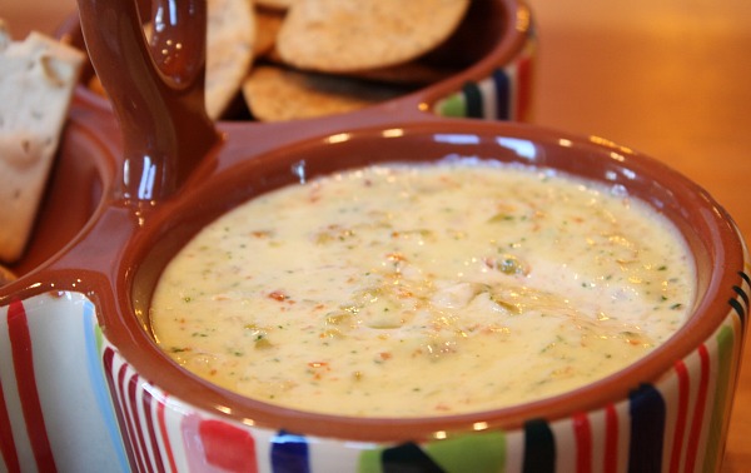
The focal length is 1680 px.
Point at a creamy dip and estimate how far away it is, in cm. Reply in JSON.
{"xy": [424, 292], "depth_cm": 35.2}
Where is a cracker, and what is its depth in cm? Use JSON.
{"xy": [307, 94], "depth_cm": 45.7}
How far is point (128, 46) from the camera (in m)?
0.364
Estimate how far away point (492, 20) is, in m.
0.471
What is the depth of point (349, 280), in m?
0.357
